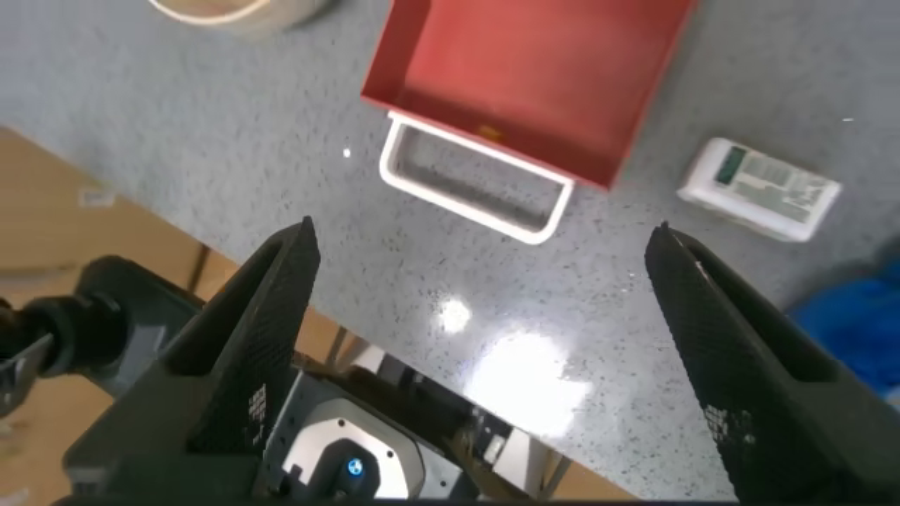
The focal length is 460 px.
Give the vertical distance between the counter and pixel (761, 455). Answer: 11.5 in.
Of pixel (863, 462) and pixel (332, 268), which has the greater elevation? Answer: Pixel (863, 462).
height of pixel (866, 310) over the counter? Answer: 1.8 in.
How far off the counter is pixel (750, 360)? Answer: 11.4 in.
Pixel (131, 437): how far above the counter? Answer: 13.1 in.
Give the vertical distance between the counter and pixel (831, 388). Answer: 11.6 in.
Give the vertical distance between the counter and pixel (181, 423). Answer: 13.0 in.
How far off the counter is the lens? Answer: 14.9 in.
